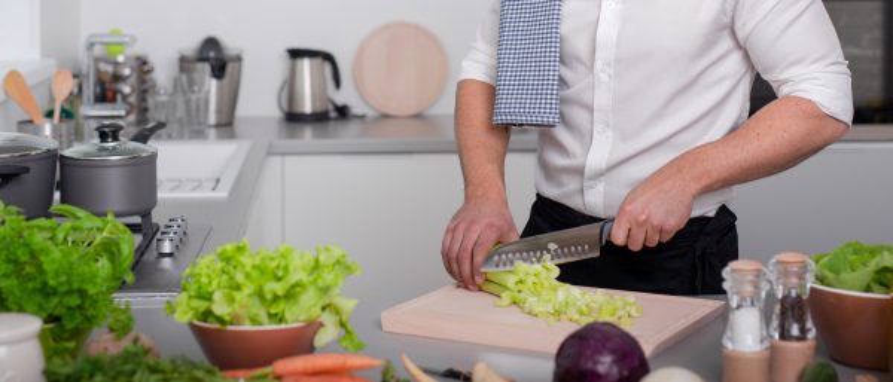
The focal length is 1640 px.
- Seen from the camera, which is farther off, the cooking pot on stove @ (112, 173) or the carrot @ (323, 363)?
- The cooking pot on stove
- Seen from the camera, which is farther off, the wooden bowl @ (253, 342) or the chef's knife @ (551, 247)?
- The chef's knife
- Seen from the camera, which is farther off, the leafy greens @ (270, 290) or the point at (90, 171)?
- The point at (90, 171)
